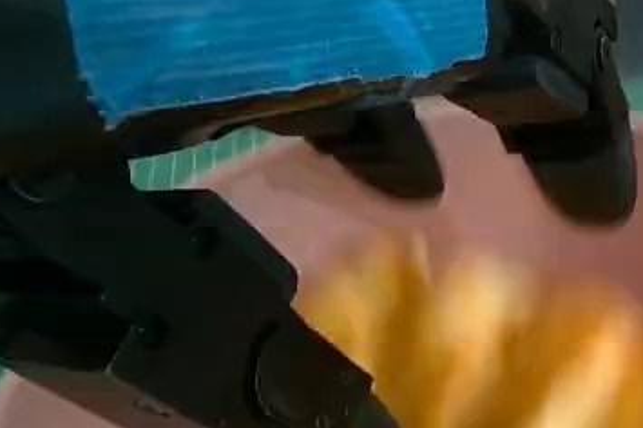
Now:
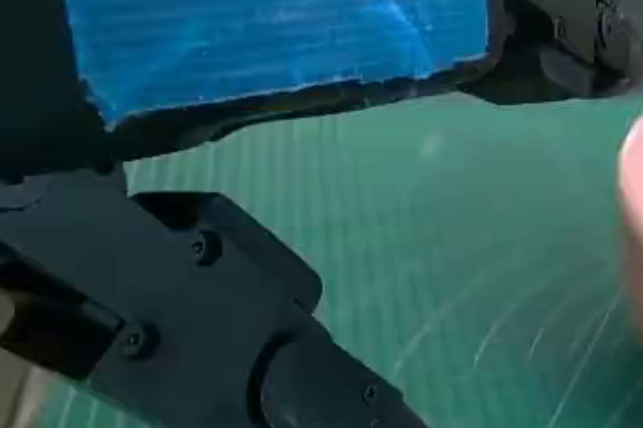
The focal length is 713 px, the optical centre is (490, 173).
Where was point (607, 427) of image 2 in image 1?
out of view
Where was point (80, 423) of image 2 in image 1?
out of view
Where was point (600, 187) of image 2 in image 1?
hidden
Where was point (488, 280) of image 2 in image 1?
out of view
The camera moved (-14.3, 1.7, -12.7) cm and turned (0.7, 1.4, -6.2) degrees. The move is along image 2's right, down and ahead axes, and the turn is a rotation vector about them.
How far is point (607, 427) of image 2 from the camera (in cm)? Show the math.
Same point in image 1: out of view, so can't triangulate
Depth by eye ≈ 29.7 cm
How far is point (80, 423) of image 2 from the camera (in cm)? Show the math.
Same point in image 1: out of view, so can't triangulate
Depth by eye ≈ 26.4 cm
